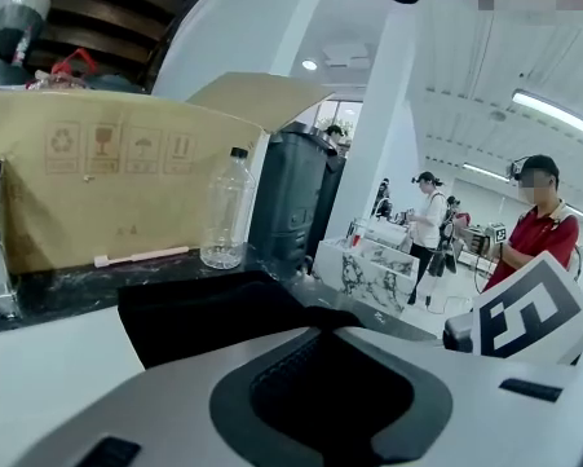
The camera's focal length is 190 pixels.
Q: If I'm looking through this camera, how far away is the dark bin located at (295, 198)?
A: 105.2 cm
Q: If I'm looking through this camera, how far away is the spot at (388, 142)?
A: 118.3 cm
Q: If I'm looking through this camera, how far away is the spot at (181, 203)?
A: 35.0 cm
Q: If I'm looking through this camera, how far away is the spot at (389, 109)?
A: 108.9 cm
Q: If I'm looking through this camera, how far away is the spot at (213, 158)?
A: 35.0 cm
